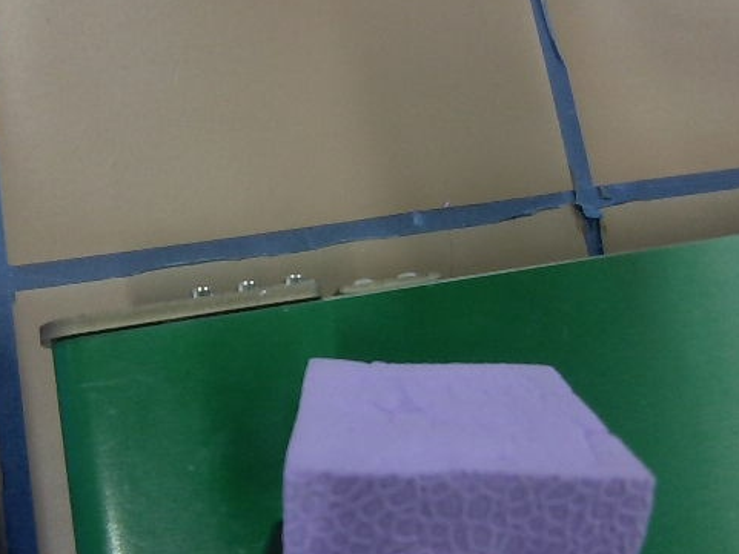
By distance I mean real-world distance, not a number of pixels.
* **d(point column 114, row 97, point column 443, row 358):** 17.1 centimetres.
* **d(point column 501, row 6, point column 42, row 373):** 24.3 centimetres.
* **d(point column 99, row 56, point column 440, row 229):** 15.3 centimetres.
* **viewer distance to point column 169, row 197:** 28.1 centimetres.
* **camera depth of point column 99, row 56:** 28.7 centimetres.
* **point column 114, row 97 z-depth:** 28.5 centimetres.
